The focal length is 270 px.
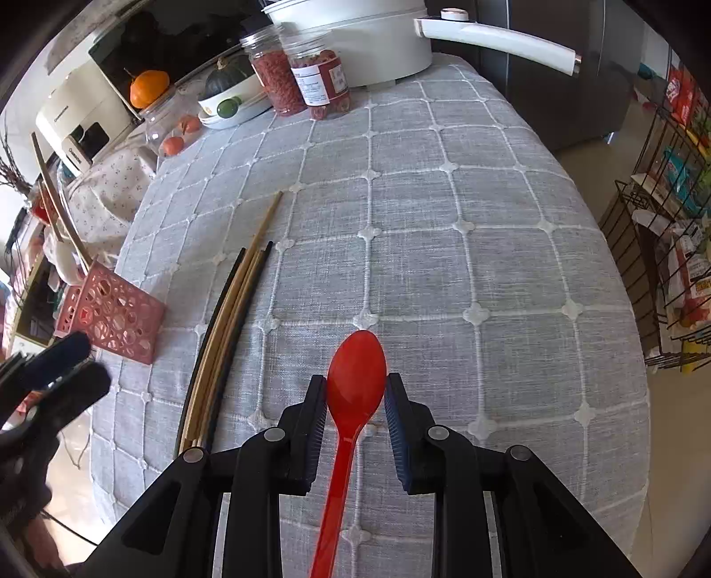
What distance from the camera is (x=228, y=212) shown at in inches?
10.01

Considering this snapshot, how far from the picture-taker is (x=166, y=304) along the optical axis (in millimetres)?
233

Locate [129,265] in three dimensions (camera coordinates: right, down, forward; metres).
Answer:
(-0.319, -0.066, 0.281)

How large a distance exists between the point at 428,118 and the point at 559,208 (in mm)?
172

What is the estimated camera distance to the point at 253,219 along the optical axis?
23.9 centimetres

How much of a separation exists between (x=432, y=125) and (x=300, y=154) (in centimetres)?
14.7

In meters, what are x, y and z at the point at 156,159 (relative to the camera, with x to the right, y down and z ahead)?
(-0.448, -0.340, 0.413)

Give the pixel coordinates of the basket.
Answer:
[116,316]

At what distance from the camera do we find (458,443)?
0.071m

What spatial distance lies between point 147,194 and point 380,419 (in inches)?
19.76

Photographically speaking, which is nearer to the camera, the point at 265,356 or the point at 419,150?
the point at 265,356

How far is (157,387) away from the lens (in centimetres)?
20.1

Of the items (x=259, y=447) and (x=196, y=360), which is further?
(x=196, y=360)

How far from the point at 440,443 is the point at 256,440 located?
0.055 meters

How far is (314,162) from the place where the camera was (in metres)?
0.250

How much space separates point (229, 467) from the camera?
0.064m

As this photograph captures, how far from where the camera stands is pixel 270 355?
18.4cm

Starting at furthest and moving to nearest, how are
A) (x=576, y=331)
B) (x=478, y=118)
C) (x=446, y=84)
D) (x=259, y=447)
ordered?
1. (x=446, y=84)
2. (x=478, y=118)
3. (x=576, y=331)
4. (x=259, y=447)

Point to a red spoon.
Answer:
(356, 374)
